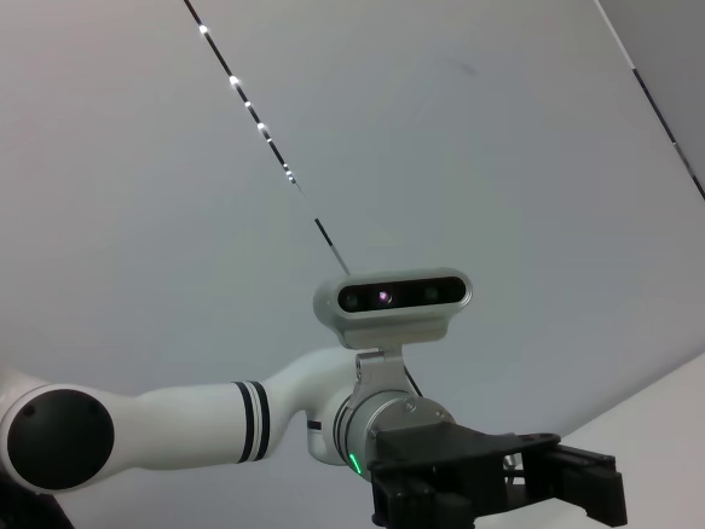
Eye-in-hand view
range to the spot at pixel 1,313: 75.5 cm
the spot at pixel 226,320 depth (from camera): 78.3 cm
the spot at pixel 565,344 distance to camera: 83.2 cm
